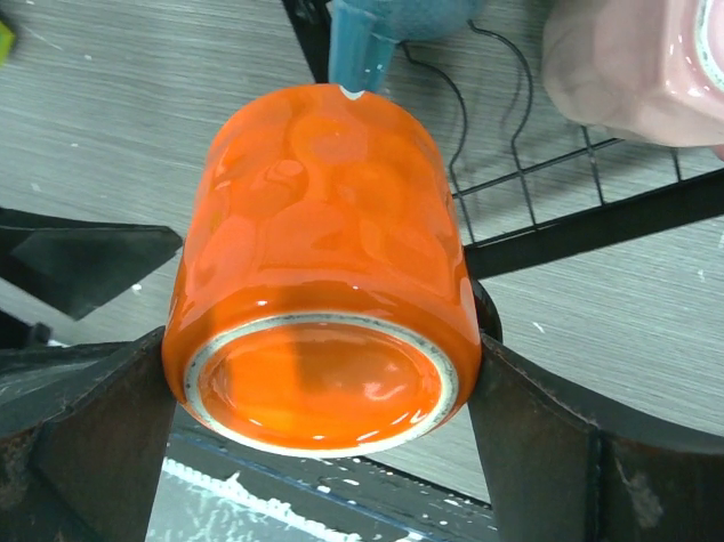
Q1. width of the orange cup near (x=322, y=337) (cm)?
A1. 7.3

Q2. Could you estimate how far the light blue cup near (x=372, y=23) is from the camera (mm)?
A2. 188

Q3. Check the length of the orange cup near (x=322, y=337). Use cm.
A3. 10.6

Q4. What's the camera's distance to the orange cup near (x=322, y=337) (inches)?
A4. 4.3

